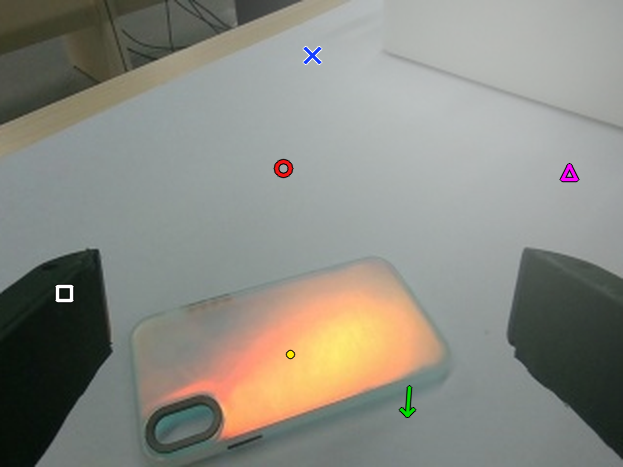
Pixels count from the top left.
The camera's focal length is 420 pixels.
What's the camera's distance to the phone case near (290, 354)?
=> Around 21.1 centimeters.
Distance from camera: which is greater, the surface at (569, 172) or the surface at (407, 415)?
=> The surface at (569, 172) sits farther back.
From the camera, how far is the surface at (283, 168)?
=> Somewhere near 31.7 centimeters.
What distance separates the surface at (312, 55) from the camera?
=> The depth is 45.4 centimeters.
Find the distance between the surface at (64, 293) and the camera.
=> 7.4 centimeters from the camera.
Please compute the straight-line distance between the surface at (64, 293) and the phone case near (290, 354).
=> It's about 15.0 centimeters.
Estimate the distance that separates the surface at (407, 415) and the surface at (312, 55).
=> ~38.0 centimeters
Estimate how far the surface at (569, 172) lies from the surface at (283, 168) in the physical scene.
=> That's roughly 20.6 centimeters.
